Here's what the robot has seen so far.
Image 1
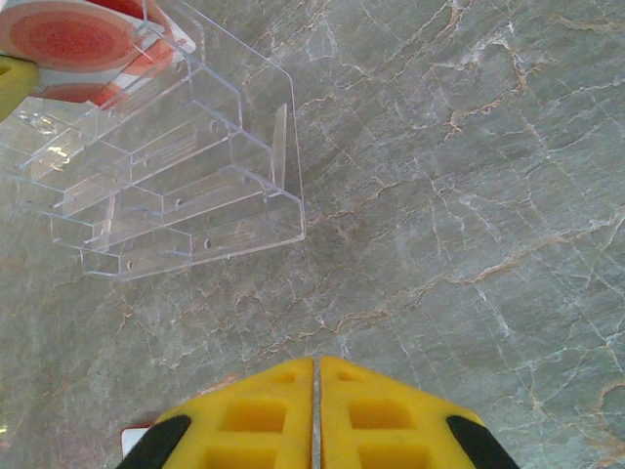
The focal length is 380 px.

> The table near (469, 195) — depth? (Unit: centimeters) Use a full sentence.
The scene depth at the table near (469, 195) is 16.7 centimeters.
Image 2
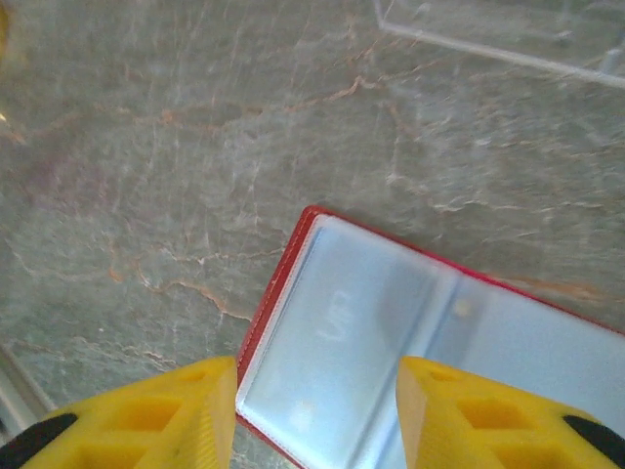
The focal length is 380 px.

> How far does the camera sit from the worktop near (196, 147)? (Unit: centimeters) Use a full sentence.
In this image, the depth of the worktop near (196, 147) is roughly 22.2 centimeters.
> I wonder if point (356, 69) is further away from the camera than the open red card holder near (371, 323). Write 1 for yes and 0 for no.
1
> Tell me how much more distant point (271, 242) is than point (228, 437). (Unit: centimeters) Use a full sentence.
Seen from the camera, point (271, 242) lies further off than point (228, 437) by about 10.5 centimeters.
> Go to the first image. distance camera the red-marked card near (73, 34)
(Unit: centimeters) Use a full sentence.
The depth of the red-marked card near (73, 34) is 15.8 centimeters.
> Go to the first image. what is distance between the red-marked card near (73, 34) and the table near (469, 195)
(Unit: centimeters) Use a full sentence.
The direct distance between the red-marked card near (73, 34) and the table near (469, 195) works out to 18.1 centimeters.
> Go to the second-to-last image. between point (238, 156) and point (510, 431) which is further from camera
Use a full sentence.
Depth comparison of point (238, 156) and point (510, 431): the farther is point (238, 156).
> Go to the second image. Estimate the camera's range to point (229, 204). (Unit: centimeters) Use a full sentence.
The camera is separated from point (229, 204) by 20.5 centimeters.
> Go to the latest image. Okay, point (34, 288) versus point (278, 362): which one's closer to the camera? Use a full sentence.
Point (34, 288) and point (278, 362) differ in depth, and the closer of them is point (278, 362).
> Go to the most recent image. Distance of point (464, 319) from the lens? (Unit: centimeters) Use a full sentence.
In camera coordinates, point (464, 319) has a depth of 14.3 centimeters.
